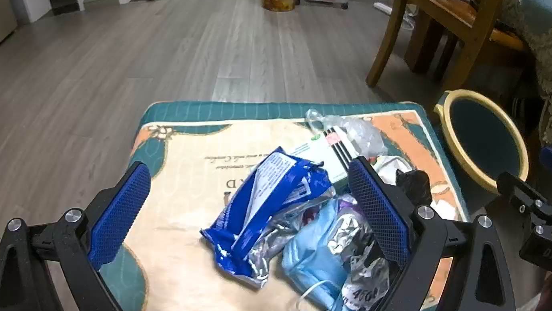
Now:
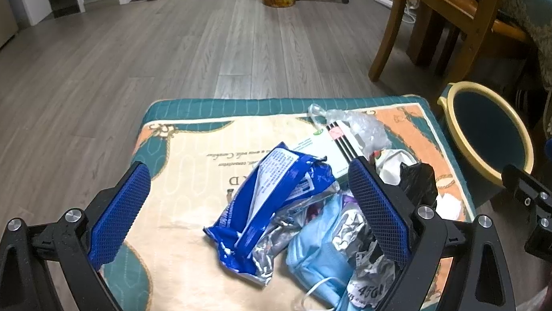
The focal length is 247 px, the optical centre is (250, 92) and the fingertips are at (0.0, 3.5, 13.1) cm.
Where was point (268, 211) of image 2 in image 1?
[265, 214]
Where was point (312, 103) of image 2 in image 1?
[309, 108]
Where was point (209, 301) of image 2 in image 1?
[205, 302]
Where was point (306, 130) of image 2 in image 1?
[303, 135]
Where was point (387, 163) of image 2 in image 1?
[382, 169]
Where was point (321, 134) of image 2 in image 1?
[318, 139]
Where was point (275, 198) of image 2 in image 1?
[272, 202]
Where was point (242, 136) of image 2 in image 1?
[240, 140]
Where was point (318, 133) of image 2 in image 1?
[315, 138]
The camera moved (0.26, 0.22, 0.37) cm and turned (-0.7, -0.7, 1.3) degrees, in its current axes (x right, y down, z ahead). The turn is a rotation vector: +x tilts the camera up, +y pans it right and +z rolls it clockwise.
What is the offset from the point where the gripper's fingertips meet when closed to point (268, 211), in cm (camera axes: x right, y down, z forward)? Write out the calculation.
Match in image 1: (265, 214)
Lens distortion: too large to triangulate
Estimated depth ≈ 21.0 cm
Right of the camera ≈ 1.7 cm
Down from the camera ≈ 11.0 cm
From the fingertips = (right, down, depth) - fingertips = (1.7, 11.0, 21.0) - (0.0, 3.5, 13.1) = (1.7, 7.5, 7.9) cm
Between the fingers? no
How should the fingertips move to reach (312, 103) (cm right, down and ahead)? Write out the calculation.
Match in image 1: (309, 108)
Lens distortion: small
Without the rotation = (309, 108) rotated by (0.7, 0.7, -1.3) degrees = (312, 104)
Shift in y = 104 - 103 = 1 px, too small to triangulate
Estimated depth ≈ 38.1 cm
Right of the camera ≈ 9.8 cm
Down from the camera ≈ 1.8 cm
From the fingertips = (right, down, depth) - fingertips = (9.8, 1.8, 38.1) - (0.0, 3.5, 13.1) = (9.8, -1.7, 25.0) cm
Between the fingers? no
